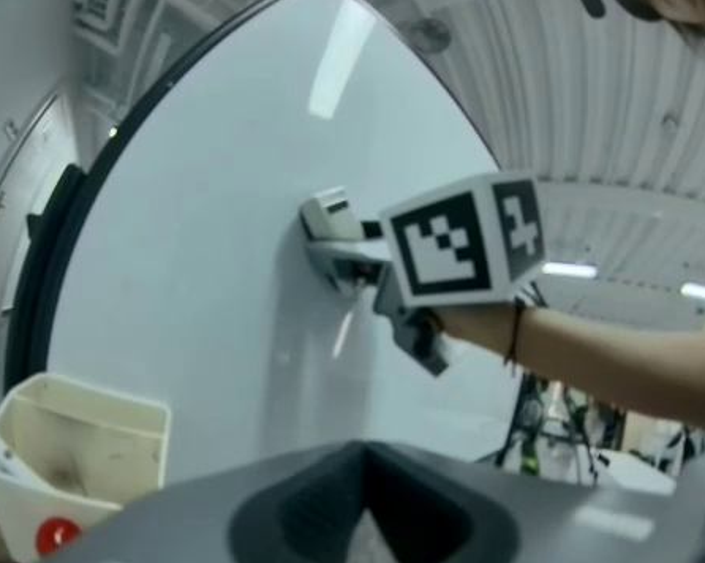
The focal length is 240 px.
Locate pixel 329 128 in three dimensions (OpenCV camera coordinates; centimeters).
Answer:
(-3.0, -19.9, 29.3)

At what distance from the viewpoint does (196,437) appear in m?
0.172

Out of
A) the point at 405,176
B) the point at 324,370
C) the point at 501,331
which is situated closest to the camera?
the point at 501,331

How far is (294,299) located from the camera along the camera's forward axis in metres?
0.250

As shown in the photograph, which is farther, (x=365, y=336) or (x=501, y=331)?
(x=365, y=336)

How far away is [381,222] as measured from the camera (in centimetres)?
15.4

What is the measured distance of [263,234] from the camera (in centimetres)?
23.6

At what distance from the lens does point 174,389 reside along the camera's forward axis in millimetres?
170

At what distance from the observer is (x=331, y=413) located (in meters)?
0.261

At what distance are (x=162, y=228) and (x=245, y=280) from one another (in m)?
0.089

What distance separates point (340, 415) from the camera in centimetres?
26.8

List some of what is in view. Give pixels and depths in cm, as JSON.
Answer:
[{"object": "eraser", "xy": [327, 220], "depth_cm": 24.6}, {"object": "board", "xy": [220, 234], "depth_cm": 21.1}]

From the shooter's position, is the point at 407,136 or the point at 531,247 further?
the point at 407,136

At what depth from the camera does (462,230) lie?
0.124 metres

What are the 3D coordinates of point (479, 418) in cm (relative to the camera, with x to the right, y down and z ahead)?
(34.5, 36.0, 52.4)

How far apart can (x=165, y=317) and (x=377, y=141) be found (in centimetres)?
34.9

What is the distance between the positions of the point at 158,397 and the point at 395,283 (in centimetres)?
22.6

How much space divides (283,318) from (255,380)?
69 mm
